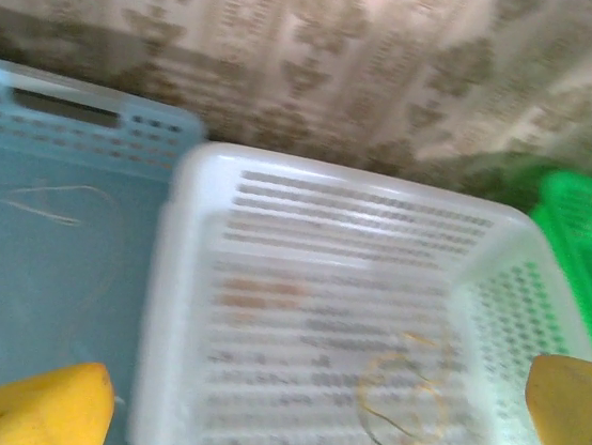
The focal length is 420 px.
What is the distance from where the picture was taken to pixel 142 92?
42.7 cm

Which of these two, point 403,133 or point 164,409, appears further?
point 403,133

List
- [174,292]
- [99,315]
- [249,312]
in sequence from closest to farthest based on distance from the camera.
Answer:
[174,292] < [99,315] < [249,312]

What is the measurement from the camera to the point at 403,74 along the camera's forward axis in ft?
1.340

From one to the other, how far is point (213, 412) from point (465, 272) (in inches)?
11.51

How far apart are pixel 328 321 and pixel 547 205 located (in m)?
0.288

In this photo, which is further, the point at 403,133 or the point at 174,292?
the point at 403,133

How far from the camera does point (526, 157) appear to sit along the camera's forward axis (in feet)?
1.665

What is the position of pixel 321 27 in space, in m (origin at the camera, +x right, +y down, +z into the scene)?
(0.022, -0.172, 0.369)

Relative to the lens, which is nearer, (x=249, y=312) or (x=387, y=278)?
(x=249, y=312)

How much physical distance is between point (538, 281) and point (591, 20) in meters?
0.239

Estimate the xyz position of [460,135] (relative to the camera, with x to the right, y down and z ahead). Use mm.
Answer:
(191, -101, 478)

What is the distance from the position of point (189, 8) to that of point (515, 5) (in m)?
0.278

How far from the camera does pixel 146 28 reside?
370 mm

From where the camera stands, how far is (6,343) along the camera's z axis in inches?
11.32

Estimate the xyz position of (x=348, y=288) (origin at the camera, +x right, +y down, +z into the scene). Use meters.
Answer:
(0.052, 0.065, 0.406)

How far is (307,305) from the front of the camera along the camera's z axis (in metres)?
0.381

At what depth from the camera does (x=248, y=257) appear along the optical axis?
15.04 inches

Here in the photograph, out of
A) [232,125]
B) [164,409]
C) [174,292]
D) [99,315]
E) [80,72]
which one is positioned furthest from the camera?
[232,125]

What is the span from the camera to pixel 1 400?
76mm

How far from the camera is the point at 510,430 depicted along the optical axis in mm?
367

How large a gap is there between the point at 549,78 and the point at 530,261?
18.7 cm

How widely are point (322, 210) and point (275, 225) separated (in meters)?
0.044
